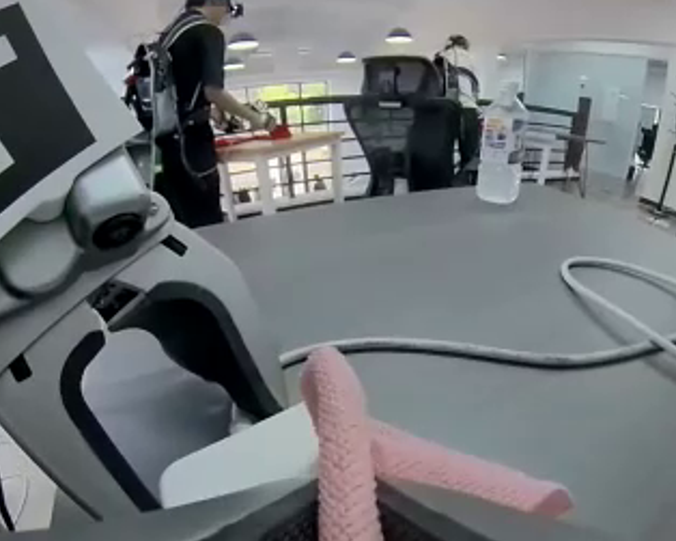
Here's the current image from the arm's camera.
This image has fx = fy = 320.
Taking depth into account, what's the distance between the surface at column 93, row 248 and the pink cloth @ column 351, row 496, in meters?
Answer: 0.110 m
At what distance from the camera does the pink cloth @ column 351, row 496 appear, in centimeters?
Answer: 7.4 cm
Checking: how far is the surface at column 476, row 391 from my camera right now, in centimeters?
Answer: 17.5 cm
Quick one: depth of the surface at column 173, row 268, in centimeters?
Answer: 13.0 cm
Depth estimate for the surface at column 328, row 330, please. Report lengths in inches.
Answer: 9.4 in
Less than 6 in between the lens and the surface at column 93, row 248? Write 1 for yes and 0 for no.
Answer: 1
